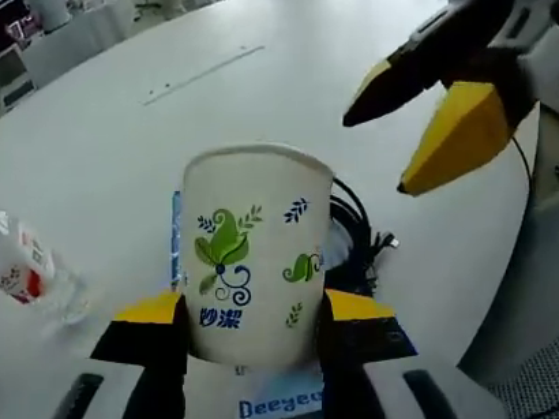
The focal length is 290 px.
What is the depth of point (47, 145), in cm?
48.0
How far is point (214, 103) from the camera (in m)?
0.45
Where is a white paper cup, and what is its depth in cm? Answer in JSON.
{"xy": [257, 251], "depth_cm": 9.5}
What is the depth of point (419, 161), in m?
0.09
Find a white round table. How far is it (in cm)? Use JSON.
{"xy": [218, 104], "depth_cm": 44.7}
